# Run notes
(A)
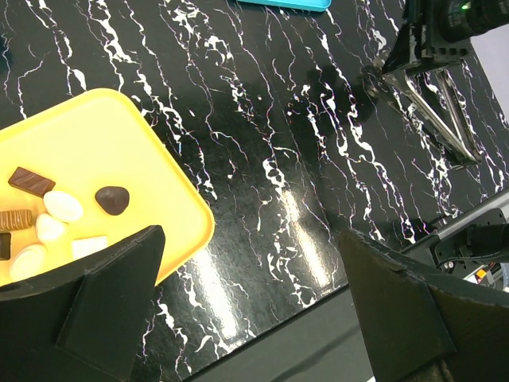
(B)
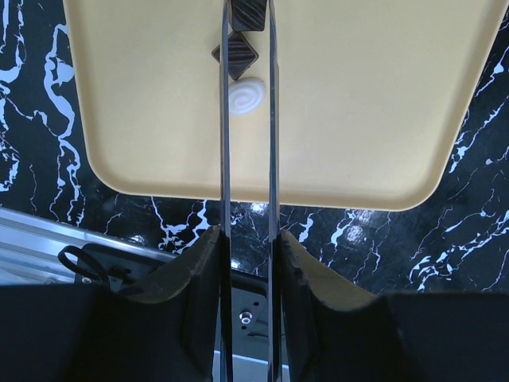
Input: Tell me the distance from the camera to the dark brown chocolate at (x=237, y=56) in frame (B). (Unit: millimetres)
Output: 224
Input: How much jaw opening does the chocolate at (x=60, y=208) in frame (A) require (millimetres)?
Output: 26
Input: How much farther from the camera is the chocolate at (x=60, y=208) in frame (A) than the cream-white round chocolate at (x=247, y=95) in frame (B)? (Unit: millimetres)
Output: 70
